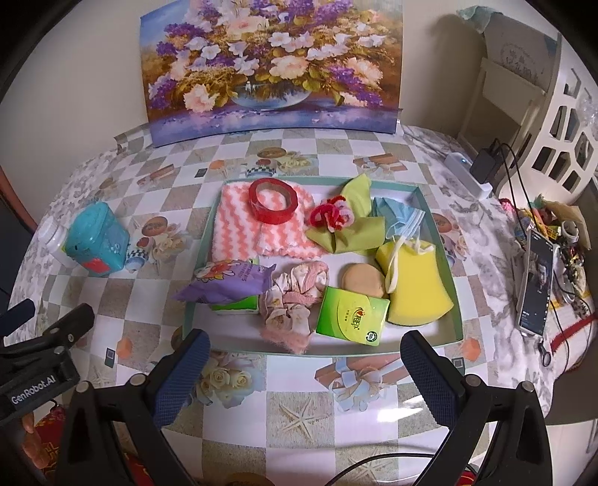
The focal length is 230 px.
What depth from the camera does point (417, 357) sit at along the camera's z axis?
0.084 meters

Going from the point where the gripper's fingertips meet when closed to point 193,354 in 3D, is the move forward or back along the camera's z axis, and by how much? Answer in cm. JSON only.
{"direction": "back", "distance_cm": 4.4}

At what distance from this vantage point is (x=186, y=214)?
1.056 feet

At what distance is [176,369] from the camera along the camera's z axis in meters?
0.071

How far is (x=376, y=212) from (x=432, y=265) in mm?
108

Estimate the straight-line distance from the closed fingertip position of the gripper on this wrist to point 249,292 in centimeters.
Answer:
7.8

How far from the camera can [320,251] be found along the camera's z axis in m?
0.276

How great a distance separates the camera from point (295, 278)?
0.237m

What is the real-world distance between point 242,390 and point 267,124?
496mm

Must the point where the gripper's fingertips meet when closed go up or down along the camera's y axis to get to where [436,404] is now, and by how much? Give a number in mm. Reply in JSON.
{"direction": "down", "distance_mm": 17}

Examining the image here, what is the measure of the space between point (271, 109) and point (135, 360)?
0.517 meters

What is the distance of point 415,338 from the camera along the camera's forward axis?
89mm

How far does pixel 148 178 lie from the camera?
380 mm

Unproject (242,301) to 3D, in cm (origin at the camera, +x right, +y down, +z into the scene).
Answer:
(-6.0, 3.8, 22.4)

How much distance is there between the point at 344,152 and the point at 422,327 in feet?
1.081

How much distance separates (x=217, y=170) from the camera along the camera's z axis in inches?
14.71

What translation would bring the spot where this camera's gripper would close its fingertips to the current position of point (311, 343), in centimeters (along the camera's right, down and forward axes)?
(0.7, 4.6, 9.9)

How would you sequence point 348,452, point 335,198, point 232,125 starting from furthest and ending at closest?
1. point 232,125
2. point 335,198
3. point 348,452

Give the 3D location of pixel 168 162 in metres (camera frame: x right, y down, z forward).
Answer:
(-0.294, -0.219, 0.403)

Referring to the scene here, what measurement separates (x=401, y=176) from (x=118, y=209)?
550mm

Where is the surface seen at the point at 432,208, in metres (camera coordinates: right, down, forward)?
(0.213, -0.090, 0.327)

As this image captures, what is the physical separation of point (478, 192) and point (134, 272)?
618 mm

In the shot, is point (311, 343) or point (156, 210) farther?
point (156, 210)

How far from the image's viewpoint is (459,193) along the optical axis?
351 mm

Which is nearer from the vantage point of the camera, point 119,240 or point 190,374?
point 190,374

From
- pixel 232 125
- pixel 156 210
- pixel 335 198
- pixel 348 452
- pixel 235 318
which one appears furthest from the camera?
pixel 232 125

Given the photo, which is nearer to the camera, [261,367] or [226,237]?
[261,367]
